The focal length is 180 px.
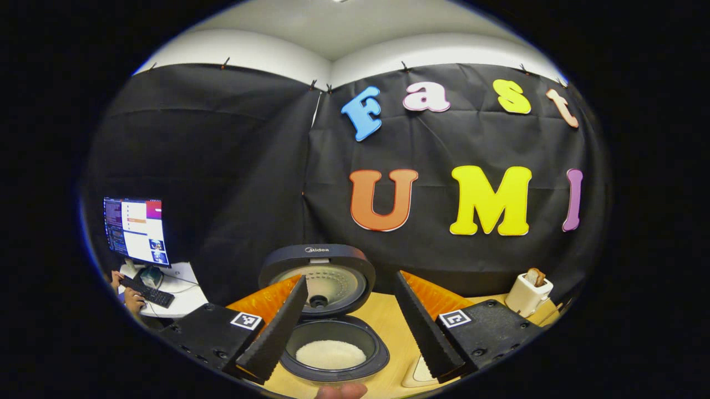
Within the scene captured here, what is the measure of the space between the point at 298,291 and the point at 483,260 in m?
0.662

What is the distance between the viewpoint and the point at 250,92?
602mm

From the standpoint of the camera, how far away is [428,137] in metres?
0.622

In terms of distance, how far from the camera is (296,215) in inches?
34.21

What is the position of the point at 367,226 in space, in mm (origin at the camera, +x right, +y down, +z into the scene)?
(57, 120, 729)

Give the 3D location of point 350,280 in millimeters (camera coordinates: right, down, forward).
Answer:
(-7, 170, 306)

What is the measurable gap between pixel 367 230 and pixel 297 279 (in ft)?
1.994

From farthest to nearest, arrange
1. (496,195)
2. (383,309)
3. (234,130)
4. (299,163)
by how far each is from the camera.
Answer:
(299,163) > (234,130) > (383,309) > (496,195)

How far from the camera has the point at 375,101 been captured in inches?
28.94

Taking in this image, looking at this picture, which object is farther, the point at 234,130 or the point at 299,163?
the point at 299,163

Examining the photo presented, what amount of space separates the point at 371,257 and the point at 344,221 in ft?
0.703

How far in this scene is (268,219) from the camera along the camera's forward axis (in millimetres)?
796

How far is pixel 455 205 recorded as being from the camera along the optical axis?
562 mm

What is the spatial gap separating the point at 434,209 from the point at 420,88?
630mm

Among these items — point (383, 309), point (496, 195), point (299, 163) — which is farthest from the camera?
point (299, 163)

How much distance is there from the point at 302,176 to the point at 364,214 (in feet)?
1.327

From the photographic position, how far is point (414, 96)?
636 mm

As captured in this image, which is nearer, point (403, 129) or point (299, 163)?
point (403, 129)

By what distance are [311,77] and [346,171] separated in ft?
3.434

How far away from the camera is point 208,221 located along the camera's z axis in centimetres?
64.1

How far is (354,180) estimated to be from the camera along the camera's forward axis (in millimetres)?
790

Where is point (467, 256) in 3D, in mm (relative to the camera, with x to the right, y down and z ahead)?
(417, 231, 522)

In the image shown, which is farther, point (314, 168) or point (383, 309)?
point (314, 168)
